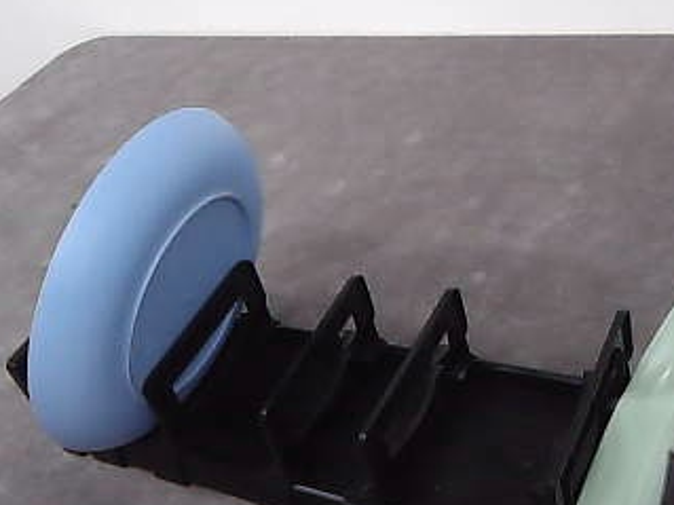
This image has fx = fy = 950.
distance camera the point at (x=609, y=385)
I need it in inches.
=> 17.8 inches.
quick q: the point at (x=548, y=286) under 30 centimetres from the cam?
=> No.
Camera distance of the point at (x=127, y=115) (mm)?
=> 943 millimetres.
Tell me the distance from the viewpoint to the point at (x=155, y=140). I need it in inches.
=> 18.5 inches.
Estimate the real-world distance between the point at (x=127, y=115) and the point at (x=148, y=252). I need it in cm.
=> 51.4 centimetres.
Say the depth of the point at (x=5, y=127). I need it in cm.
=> 100.6 centimetres.
